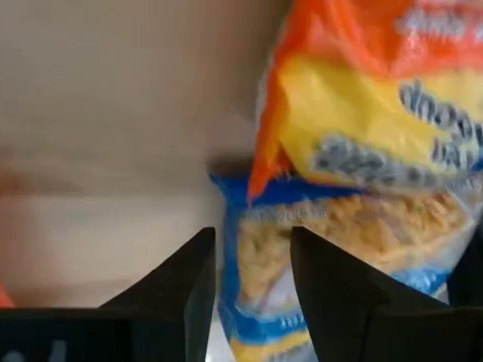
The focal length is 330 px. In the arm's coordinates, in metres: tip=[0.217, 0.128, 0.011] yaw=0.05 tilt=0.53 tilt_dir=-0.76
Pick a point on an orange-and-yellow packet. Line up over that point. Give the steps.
Orange-and-yellow packet: at (389, 91)
Where the gripper would land: (251, 227)
Gap right in the picture: about 0.033 m
Gap up in the picture: about 0.049 m
Picture right, in the arm's axes = (cos(yaw), sin(yaw)) = (cos(0.05), sin(0.05)) = (0.999, 0.050)
Picture up, in the arm's axes = (-sin(yaw), cos(yaw)) = (-0.050, 0.999)
Move = gap right * picture right + gap up * picture up = 0.033 * (0.999, 0.050) + 0.049 * (-0.050, 0.999) = (0.031, 0.051) m
Goal = tip + move = (0.217, 0.128) + (0.031, 0.051) = (0.248, 0.179) m
Length of the move = sqrt(0.031^2 + 0.051^2) = 0.060 m
Lined up before the move (within 0.02 m)? 0.060 >= 0.02, so no
